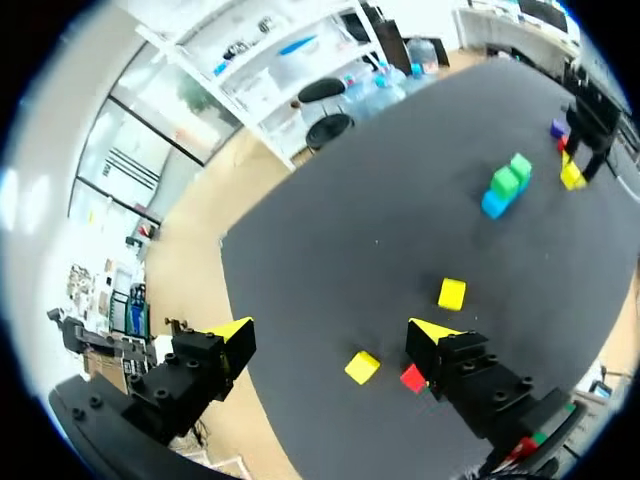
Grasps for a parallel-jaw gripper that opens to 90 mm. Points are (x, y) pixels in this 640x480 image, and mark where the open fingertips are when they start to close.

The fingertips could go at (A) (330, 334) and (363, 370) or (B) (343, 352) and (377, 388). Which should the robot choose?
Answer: B

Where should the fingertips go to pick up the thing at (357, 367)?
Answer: [[350, 353], [379, 378]]

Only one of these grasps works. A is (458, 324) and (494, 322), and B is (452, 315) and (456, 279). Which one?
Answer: B

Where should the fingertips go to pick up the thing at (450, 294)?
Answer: [[432, 292], [468, 300]]

